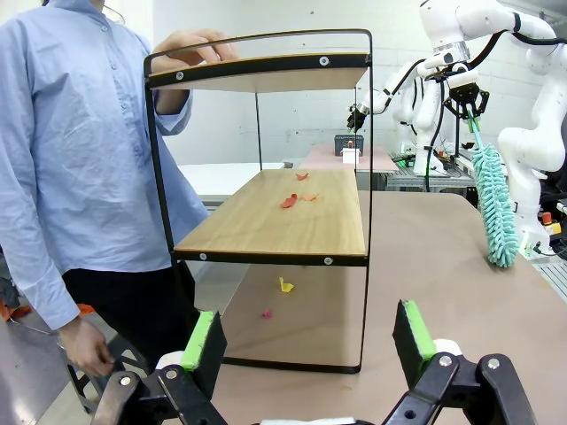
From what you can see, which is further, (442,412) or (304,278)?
(304,278)

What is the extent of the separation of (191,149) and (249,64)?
7.048 feet

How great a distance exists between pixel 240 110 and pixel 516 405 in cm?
354.5

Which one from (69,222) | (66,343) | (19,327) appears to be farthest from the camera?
(19,327)

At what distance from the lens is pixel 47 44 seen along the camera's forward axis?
0.345m

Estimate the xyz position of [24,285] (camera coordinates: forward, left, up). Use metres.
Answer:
(0.365, 0.393, -0.103)

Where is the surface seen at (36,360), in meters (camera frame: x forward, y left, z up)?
(1.345, 1.453, -0.843)

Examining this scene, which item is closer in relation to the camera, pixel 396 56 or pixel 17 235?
pixel 17 235

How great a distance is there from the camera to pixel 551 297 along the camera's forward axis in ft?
1.374

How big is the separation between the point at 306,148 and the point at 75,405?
324.5cm

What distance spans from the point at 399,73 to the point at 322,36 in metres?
1.763

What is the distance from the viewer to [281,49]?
3.229 m

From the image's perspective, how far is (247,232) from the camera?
0.363m

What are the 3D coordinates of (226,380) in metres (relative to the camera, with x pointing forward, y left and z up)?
(0.347, 0.069, -0.195)

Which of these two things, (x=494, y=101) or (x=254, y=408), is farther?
(x=494, y=101)

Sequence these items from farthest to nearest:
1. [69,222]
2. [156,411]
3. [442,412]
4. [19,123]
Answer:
[69,222] → [19,123] → [442,412] → [156,411]

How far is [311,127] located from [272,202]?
321.0 cm

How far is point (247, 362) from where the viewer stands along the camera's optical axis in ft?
1.223

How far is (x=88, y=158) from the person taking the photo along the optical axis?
44.7 centimetres

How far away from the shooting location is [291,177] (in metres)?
0.601

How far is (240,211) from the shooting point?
43.2 centimetres

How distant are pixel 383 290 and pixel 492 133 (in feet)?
12.053

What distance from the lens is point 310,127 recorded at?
3.498 metres
